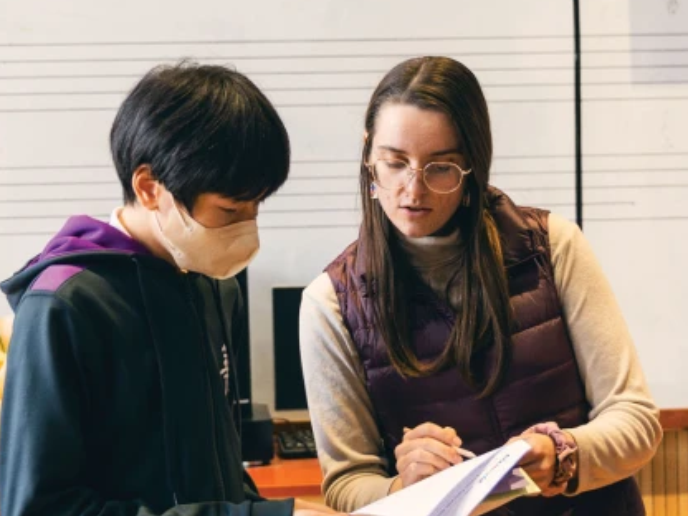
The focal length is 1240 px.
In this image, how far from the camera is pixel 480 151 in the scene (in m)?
1.76

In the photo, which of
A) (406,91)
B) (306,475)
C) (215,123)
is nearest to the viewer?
(215,123)

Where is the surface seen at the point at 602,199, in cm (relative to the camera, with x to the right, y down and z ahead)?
(61, -14, 290)

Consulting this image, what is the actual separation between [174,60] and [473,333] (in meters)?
1.44

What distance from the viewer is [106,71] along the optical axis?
2918 mm

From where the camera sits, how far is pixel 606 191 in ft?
9.50

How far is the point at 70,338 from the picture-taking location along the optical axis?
132 centimetres

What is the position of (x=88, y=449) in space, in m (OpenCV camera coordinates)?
(-0.27, 0.20, 1.36)

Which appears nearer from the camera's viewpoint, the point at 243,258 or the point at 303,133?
the point at 243,258

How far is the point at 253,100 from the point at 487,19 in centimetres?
157

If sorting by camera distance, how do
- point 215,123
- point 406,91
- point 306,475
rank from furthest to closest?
point 306,475, point 406,91, point 215,123

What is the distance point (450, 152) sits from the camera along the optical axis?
172 cm

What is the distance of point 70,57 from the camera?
292 cm

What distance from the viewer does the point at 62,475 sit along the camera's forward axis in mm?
1302

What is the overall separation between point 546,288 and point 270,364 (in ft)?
4.20

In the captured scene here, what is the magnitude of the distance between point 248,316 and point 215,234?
1.47m

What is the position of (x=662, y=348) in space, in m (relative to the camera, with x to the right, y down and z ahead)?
(0.76, 0.22, 2.93)

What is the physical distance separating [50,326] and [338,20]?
5.63ft

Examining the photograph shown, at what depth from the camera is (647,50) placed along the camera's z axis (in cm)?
286

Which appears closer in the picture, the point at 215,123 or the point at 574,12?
the point at 215,123

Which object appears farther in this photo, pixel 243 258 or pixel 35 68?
pixel 35 68

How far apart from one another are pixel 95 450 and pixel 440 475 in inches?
15.5

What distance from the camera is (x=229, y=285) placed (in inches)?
105
